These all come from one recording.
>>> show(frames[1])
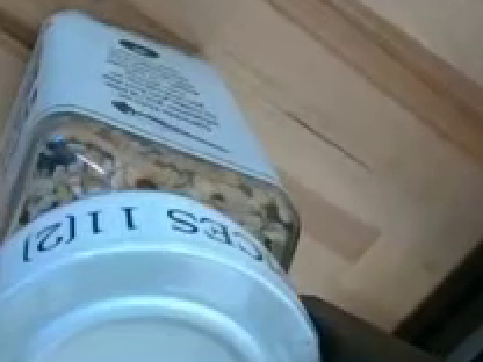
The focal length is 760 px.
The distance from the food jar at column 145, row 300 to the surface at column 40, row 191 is 2.6 cm.
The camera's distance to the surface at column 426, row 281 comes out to 22.5 cm.
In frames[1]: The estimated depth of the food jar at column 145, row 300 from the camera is 8.5 cm.
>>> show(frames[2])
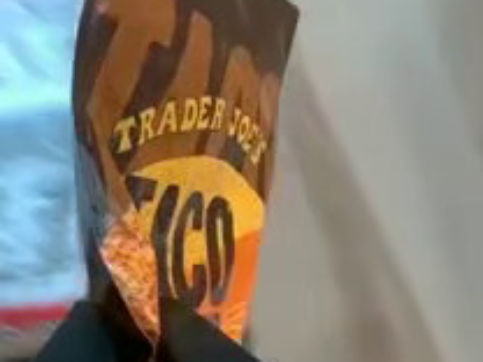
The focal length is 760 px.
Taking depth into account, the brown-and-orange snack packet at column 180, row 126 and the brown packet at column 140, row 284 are 2.8 cm apart.
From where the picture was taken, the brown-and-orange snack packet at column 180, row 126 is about 11.2 cm away.
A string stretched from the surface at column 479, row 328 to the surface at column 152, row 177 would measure 17.5 cm.
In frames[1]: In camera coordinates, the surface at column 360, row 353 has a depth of 9.4 cm.
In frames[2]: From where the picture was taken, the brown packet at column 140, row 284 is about 9.4 cm away.
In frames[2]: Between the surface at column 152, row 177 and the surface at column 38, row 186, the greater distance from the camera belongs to the surface at column 38, row 186.
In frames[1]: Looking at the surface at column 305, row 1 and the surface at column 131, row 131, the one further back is the surface at column 305, row 1.
